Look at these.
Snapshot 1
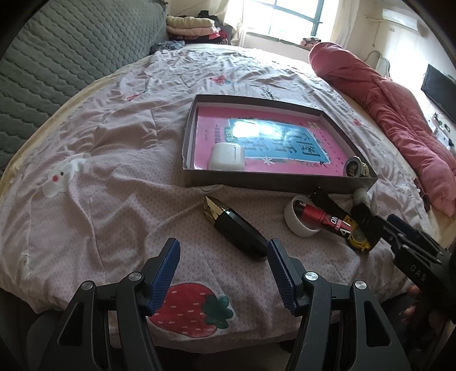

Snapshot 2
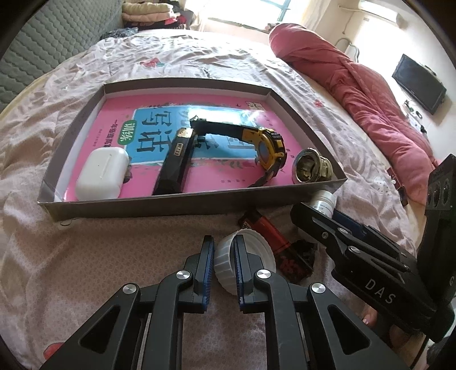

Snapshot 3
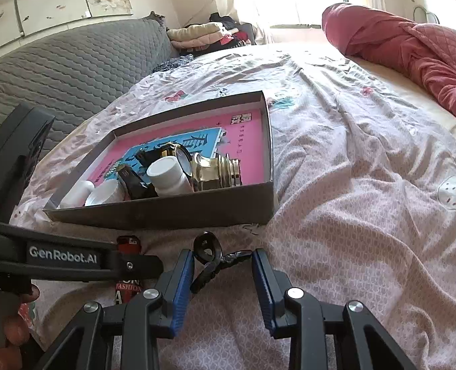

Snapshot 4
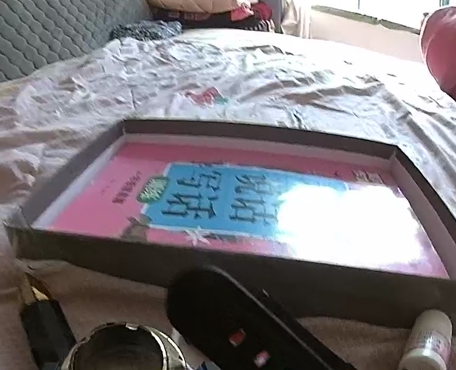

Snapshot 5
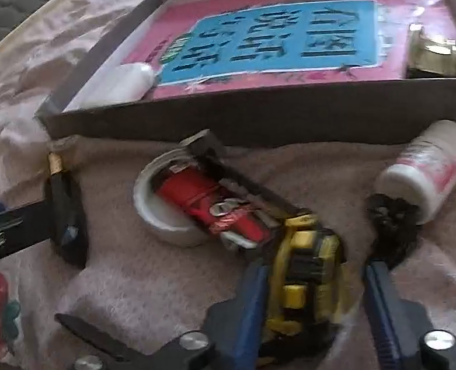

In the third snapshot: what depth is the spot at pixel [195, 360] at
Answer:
82 mm
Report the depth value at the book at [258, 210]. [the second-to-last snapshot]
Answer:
282 mm
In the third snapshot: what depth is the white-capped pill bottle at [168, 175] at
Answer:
141 mm
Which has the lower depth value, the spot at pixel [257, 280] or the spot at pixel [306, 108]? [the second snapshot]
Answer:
the spot at pixel [257, 280]
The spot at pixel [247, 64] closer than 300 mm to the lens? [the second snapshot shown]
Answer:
no
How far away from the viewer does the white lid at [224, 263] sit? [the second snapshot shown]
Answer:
108 mm
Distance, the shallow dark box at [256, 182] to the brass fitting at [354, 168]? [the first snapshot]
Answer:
179 mm
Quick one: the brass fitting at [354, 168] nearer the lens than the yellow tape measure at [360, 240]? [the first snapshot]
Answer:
no
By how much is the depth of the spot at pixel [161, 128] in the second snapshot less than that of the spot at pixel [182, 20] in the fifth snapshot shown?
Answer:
146 mm
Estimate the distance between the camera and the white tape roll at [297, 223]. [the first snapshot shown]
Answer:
176 mm
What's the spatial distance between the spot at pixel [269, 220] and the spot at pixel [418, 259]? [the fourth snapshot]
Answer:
115 mm
